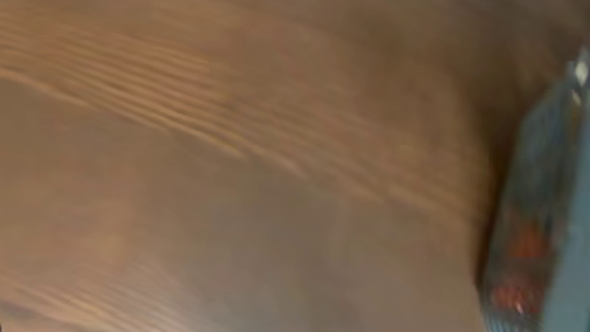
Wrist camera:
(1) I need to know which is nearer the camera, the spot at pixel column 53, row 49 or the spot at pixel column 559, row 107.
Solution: The spot at pixel column 559, row 107
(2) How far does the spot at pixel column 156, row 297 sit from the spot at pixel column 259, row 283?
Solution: 3.6 inches
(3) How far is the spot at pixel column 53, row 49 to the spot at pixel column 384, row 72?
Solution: 13.1 inches
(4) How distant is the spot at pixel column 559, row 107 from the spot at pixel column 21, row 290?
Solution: 18.4 inches
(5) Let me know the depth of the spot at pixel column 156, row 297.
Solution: 19.9 inches
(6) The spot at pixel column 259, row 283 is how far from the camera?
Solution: 20.0 inches
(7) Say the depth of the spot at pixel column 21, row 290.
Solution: 20.0 inches
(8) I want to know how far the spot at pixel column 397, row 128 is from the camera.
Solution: 21.1 inches
